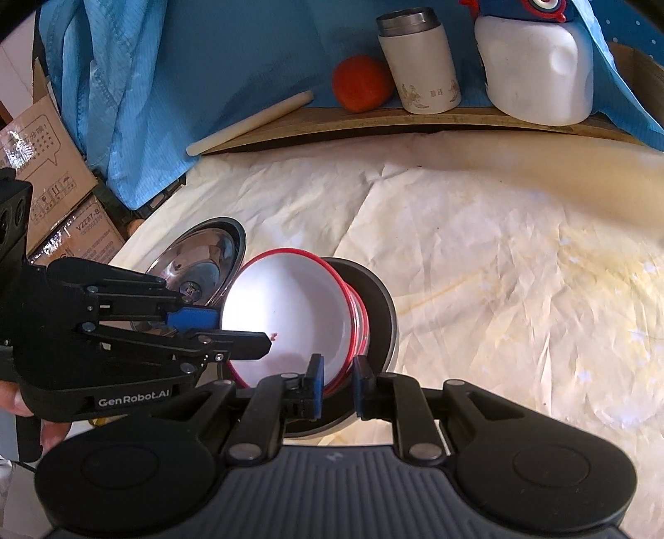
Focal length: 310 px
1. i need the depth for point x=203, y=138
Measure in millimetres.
about 433mm
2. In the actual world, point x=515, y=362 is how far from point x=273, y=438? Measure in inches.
about 6.6in
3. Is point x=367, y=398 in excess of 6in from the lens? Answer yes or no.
no
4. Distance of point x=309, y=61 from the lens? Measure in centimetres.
about 34.6cm
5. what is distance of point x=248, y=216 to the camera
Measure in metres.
about 0.385m
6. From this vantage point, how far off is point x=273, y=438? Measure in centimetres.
about 6.1cm
